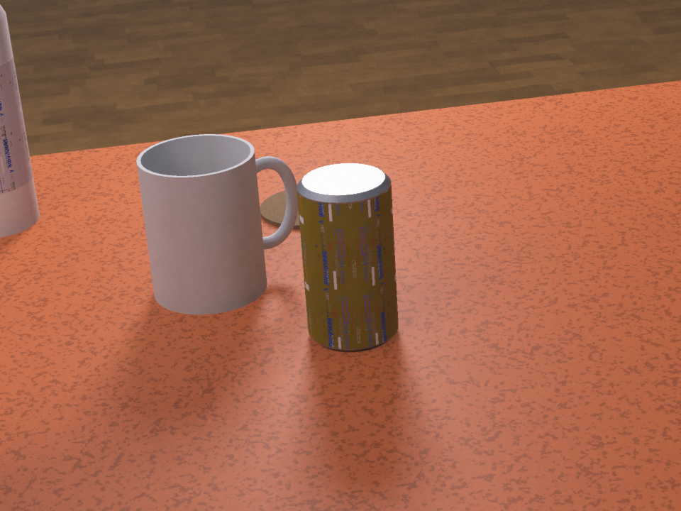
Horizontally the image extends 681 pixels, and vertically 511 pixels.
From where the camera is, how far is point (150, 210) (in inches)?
41.91

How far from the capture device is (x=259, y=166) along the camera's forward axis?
1.098 metres

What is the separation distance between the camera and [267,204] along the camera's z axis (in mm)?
1259

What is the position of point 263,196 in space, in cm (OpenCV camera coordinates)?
(-7.0, -5.3, 128.6)

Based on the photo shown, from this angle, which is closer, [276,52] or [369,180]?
[369,180]

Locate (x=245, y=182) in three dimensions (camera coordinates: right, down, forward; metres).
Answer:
(-0.071, -0.055, 1.060)

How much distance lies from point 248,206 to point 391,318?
143 mm

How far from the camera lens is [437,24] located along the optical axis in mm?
4038

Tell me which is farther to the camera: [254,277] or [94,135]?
[94,135]

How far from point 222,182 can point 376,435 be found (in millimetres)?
240

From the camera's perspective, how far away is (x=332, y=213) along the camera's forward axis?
96.6cm

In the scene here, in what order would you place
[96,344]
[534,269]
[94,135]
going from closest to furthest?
[96,344] → [534,269] → [94,135]

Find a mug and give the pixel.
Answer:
[208,221]

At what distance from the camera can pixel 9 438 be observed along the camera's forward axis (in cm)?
93.8

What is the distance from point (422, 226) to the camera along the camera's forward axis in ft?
3.954

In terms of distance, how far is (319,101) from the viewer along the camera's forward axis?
11.460 ft

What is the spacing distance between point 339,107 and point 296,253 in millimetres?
2301
